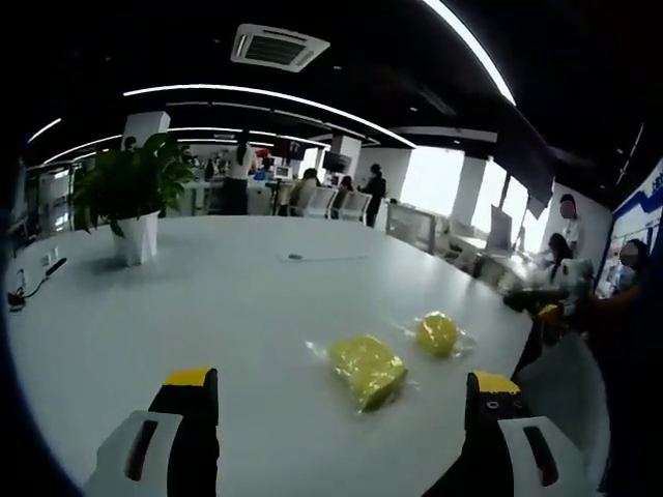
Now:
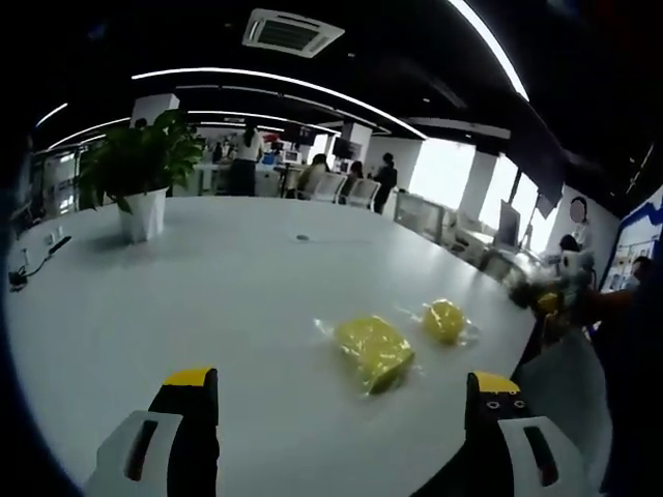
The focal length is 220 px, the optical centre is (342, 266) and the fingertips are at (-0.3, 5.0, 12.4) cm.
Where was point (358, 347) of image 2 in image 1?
[349, 368]
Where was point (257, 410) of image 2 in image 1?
[254, 431]
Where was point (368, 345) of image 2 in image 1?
[360, 364]
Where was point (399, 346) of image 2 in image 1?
[391, 364]
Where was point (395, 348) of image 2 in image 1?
[387, 366]
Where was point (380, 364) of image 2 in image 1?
[372, 383]
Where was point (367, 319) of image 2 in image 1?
[360, 338]
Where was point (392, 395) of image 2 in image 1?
[386, 410]
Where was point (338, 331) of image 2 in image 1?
[331, 352]
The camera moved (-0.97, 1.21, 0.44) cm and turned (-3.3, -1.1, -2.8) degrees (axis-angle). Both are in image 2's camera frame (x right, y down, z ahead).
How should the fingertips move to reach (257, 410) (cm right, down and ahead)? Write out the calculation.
Same point in image 1: (254, 431)
Lens distortion: too large to triangulate
Depth ≈ 17.3 cm
Right of the camera ≈ -8.5 cm
Down from the camera ≈ 14.5 cm
Offset = (right, down, depth) − fingertips = (-8.5, 14.5, 17.3) − (-0.3, 5.0, 12.4) = (-8.2, 9.5, 4.9) cm
Between the fingers? no
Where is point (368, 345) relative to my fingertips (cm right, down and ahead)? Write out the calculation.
Same point in image 1: (360, 364)
Lens distortion: small
With the camera's turn undone = (360, 364) rotated by (3.3, 1.1, 2.8) degrees = (359, 350)
Parallax in x = 359 − 368 = -9 px, too small to triangulate
Depth ≈ 25.1 cm
Right of the camera ≈ 3.1 cm
Down from the camera ≈ 9.5 cm
Offset = (right, down, depth) − fingertips = (3.1, 9.5, 25.1) − (-0.3, 5.0, 12.4) = (3.4, 4.5, 12.7) cm
Between the fingers? no
